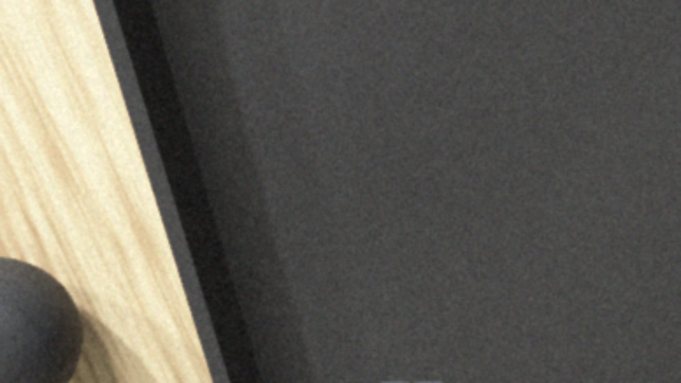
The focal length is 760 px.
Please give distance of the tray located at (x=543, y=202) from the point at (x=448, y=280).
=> 3.1 centimetres.
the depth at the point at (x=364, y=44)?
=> 17.9 centimetres.
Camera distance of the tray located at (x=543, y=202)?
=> 18.6 centimetres.
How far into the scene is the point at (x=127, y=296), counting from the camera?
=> 20.2 centimetres.
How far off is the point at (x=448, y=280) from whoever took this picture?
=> 19.3 centimetres.
